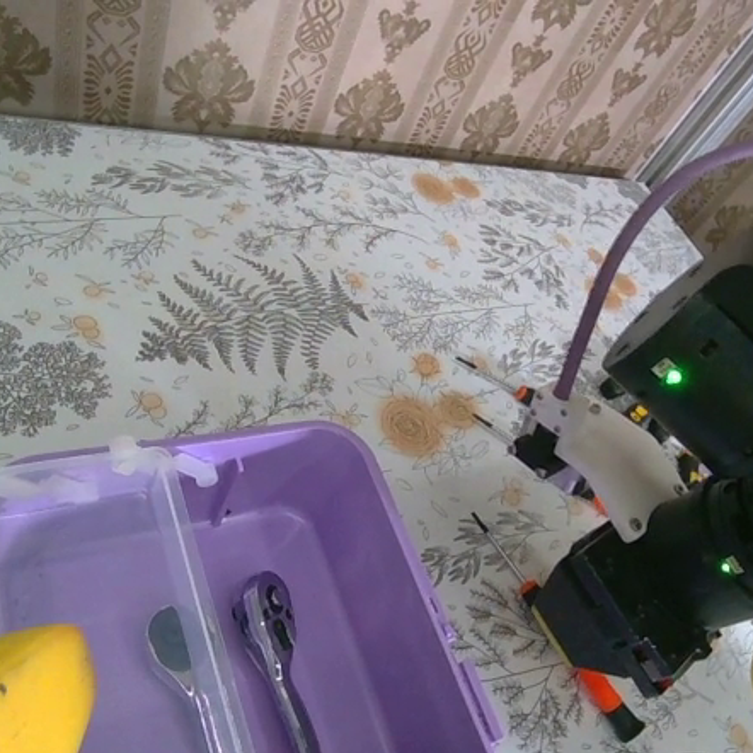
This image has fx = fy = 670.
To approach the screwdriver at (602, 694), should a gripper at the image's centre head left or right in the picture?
Right

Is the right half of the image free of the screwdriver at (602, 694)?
No

